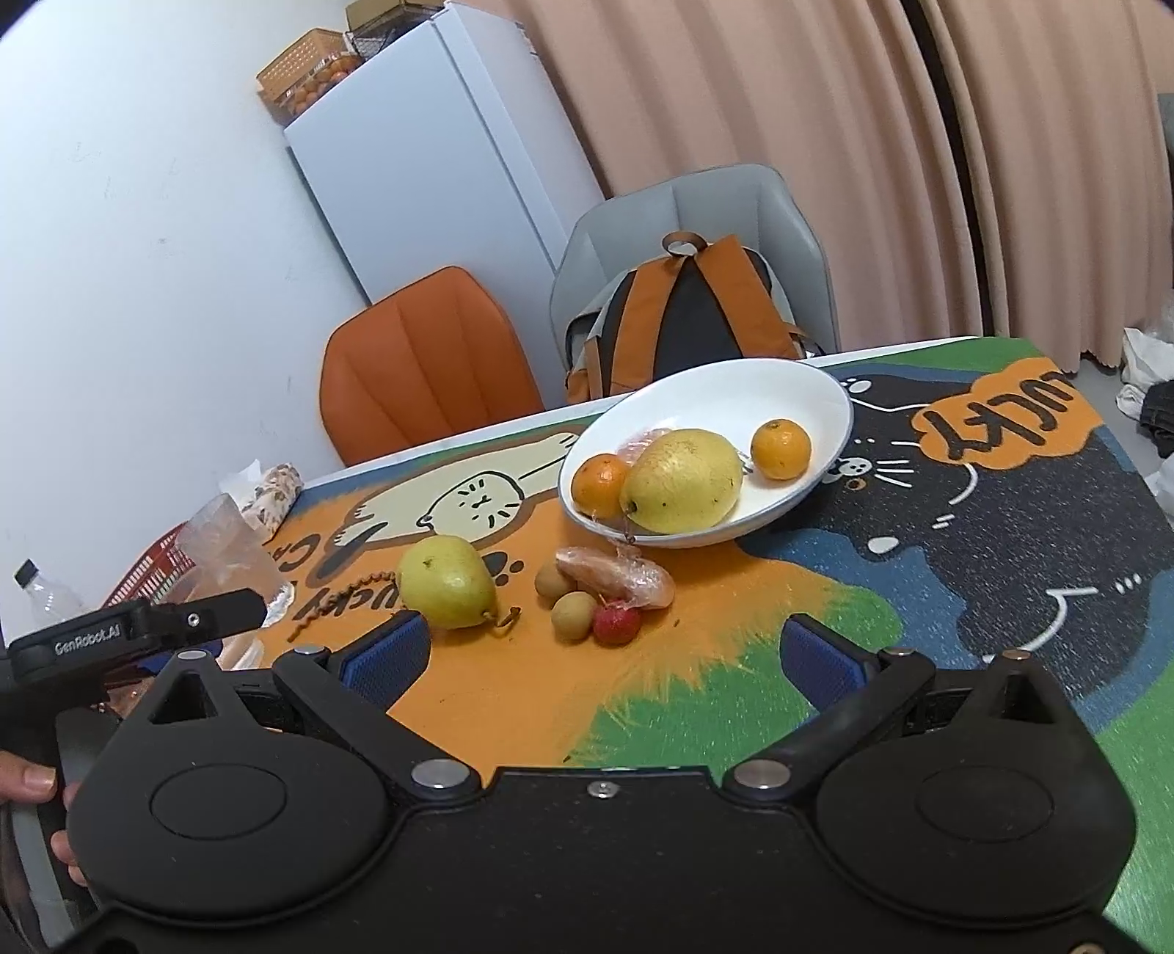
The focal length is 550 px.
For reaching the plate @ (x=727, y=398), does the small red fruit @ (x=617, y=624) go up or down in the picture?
Up.
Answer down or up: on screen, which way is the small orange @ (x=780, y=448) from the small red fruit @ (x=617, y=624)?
Up.
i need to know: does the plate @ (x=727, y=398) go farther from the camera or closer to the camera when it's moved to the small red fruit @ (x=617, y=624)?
Closer.
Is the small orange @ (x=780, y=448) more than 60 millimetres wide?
Nope.
